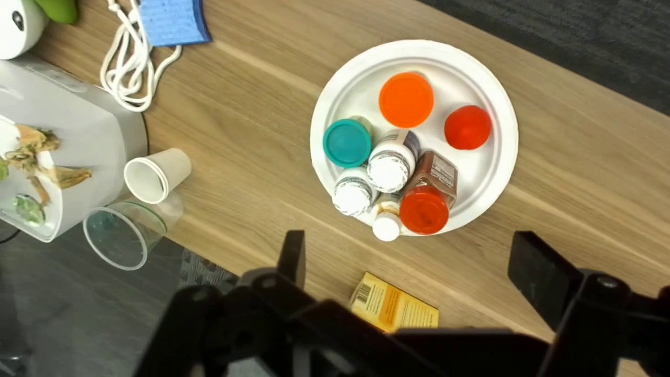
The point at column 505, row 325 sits 499 millimetres from the camera.
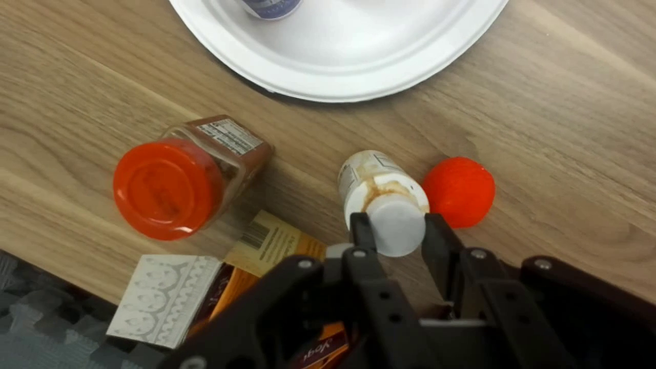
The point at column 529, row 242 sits 264 millimetres from the camera.
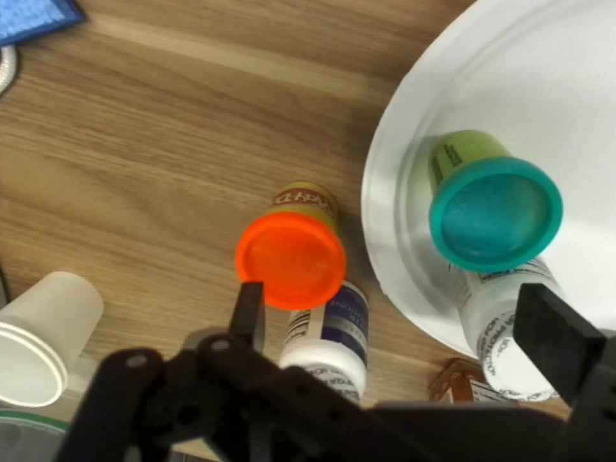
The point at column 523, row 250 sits 191 millimetres from the camera.
